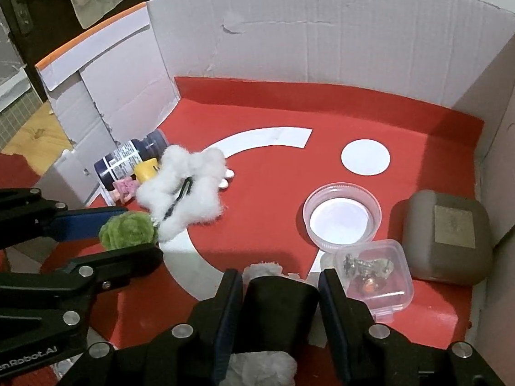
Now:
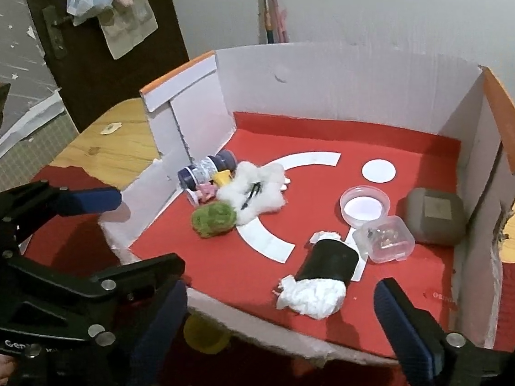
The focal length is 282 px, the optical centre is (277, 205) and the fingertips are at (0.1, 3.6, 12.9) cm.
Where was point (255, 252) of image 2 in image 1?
[178, 289]
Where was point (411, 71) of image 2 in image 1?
[419, 18]
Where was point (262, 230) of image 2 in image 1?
[190, 251]
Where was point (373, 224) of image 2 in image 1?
[354, 249]
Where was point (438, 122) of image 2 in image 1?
[453, 92]
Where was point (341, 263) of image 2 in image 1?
[289, 324]
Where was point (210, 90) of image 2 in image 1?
[142, 52]
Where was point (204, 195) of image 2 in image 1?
[123, 195]
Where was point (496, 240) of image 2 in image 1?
out of view
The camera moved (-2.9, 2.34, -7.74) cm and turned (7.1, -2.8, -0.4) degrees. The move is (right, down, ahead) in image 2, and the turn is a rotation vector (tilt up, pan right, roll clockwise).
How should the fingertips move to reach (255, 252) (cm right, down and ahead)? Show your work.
Same point in image 1: (178, 289)
Lens distortion: small
Without the rotation = (178, 289) rotated by (-7.1, 2.8, 0.4) degrees = (188, 326)
Shift in y = 326 − 252 = 74 px
Pixels from centre = 326 − 205 = 121 px
Depth = (focal length × move down − pixels from centre × move ahead) ÷ shift = (282 × 2.34 − 121 × (-7.74)) ÷ 74 = (659.88 − (-936.54)) ÷ 74 = 1596.42 ÷ 74 = 21.6 cm
Right of the camera ≈ -1.8 cm
Down from the camera ≈ 3.7 cm
Offset = (right, down, depth) − fingertips = (-1.8, 3.7, 21.6) − (0.1, 3.6, 12.9) = (-1.9, 0.1, 8.7) cm
Between the fingers? no
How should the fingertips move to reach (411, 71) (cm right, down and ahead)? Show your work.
Same point in image 1: (419, 18)
Lens distortion: large, but it has little effect on this depth
Without the rotation = (419, 18) rotated by (-7.1, 2.8, 0.4) degrees = (427, 62)
Shift in x = 427 − 411 = 16 px
Pixels from centre = 427 − 277 = 150 px
Depth = (focal length × move right − pixels from centre × move ahead) ÷ shift = (282 × (-2.9) − 150 × (-7.74)) ÷ 16 = (-817.8 − (-1161)) ÷ 16 = 343.2 ÷ 16 = 21.4 cm
Right of the camera ≈ 12.2 cm
Down from the camera ≈ -12.1 cm
Offset = (right, down, depth) − fingertips = (12.2, -12.1, 21.4) − (0.1, 3.6, 12.9) = (12.1, -15.7, 8.5) cm
Between the fingers? no
